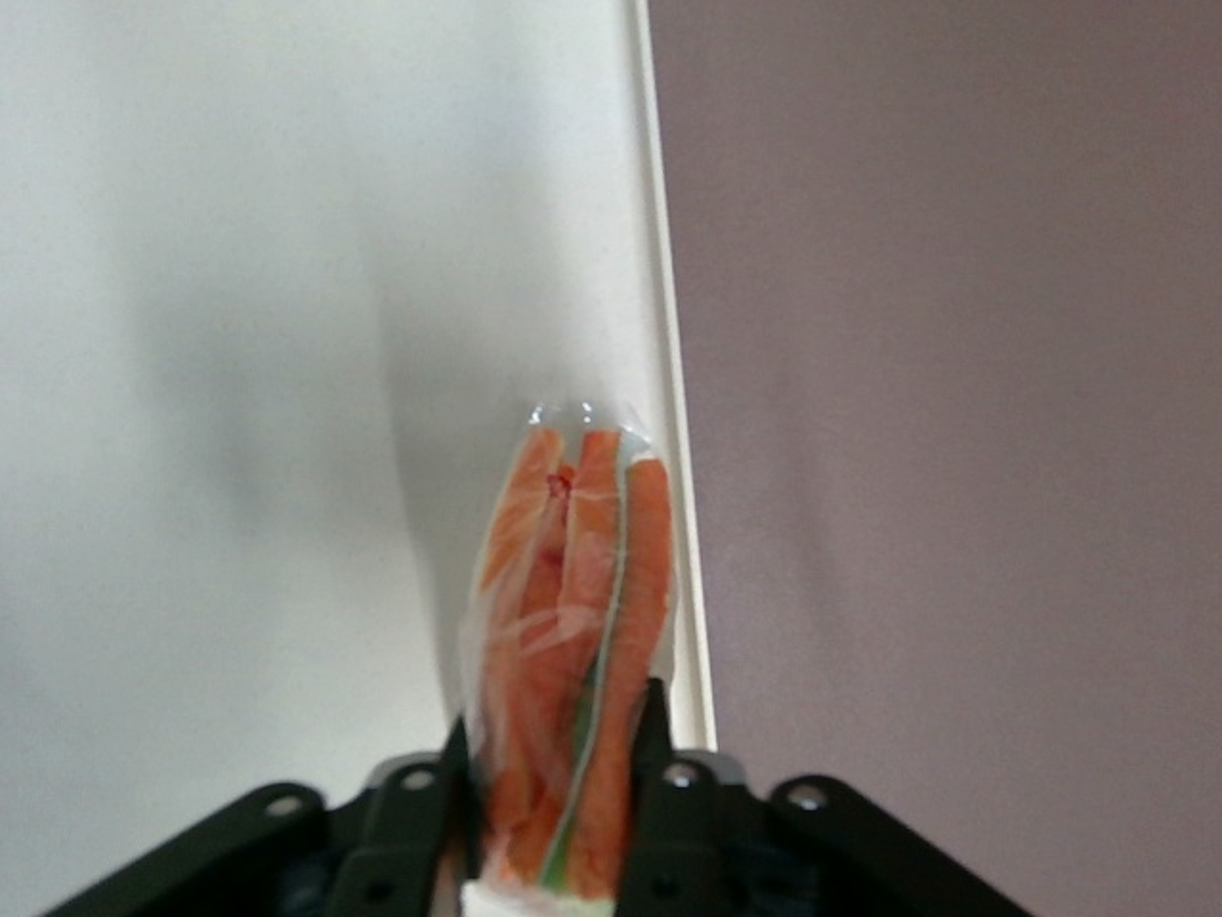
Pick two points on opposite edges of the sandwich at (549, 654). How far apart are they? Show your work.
Real size ≈ 3.9 cm
Edges: (466, 639), (650, 673)
Size in pixels = √((650 − 466)² + (673 − 639)²) = 187 px
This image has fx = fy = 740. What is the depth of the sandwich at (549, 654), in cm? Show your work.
Distance from the camera = focal length × real size / size in pixels = 740 × 3.9 / 187 = 15.4 cm
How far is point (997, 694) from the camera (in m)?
0.25
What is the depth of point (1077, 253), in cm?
24.9
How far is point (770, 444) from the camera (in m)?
0.24
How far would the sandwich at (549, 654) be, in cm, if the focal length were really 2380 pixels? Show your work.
Distance from the camera = focal length × real size / size in pixels = 2380 × 3.9 / 187 = 49.6 cm
